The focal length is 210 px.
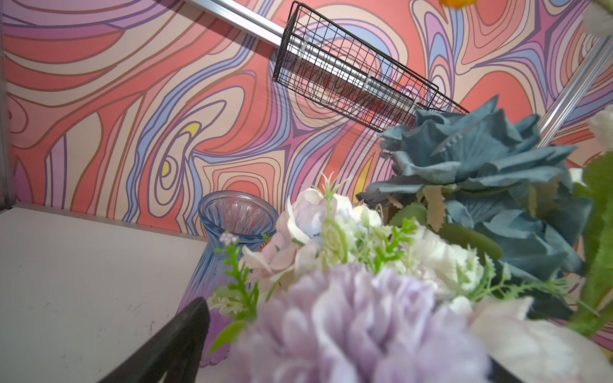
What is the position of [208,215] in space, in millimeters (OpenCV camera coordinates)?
(-121, 31, 259)

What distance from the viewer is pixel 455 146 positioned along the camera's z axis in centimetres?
11.3

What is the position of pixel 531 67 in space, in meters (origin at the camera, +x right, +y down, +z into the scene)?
(0.597, -0.301, 0.572)

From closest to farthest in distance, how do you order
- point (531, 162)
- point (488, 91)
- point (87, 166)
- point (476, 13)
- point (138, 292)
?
1. point (531, 162)
2. point (138, 292)
3. point (87, 166)
4. point (476, 13)
5. point (488, 91)

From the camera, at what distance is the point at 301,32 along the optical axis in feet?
1.467

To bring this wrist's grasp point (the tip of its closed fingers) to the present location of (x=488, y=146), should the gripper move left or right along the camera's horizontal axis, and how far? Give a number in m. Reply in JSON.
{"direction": "right", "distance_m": 0.095}

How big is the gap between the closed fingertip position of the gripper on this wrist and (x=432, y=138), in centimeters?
10.5

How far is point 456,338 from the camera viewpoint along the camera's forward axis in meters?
0.057

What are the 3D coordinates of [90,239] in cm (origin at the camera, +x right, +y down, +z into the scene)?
(-42.1, 9.2, 41.3)

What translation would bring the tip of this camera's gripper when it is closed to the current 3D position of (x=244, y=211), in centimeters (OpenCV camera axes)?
(-9.2, -1.9, 21.6)

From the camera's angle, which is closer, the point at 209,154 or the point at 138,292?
the point at 138,292

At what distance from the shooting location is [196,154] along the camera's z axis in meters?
0.488

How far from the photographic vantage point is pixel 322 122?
1.718 feet

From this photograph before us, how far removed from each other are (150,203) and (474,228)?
599 mm

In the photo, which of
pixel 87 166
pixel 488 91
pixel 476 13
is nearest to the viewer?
pixel 87 166

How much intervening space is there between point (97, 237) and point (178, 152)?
21.7 centimetres

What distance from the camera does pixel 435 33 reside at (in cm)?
50.3

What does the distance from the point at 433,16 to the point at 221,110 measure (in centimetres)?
52.0

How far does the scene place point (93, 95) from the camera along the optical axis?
1.343ft

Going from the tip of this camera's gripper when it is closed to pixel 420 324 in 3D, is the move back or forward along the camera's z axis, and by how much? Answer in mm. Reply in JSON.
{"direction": "back", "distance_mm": 41}

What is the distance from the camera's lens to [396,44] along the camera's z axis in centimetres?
49.5

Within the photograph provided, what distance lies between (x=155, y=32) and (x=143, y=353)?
514 mm

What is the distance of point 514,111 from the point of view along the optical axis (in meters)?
0.609

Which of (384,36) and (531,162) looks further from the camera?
(384,36)

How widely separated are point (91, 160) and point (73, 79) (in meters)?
0.144

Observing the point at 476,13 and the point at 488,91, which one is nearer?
the point at 476,13

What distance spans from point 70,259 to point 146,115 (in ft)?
0.902
